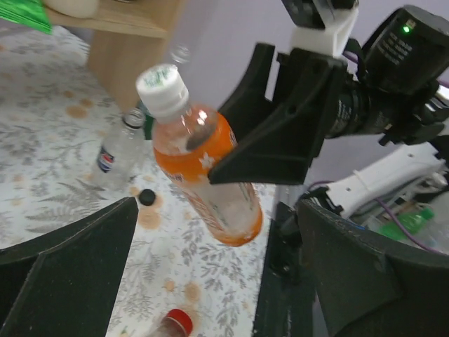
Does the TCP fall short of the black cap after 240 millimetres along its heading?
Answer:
no
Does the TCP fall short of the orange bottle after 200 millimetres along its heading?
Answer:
no
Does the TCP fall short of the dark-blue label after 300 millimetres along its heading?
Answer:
no
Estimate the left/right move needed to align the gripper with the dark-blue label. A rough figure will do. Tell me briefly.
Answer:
Best guess: 170 millimetres to the left.
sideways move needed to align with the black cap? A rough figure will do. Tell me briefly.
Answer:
125 millimetres to the left, approximately.
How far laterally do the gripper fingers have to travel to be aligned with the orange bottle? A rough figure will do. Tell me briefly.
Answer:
Approximately 19 millimetres to the left.
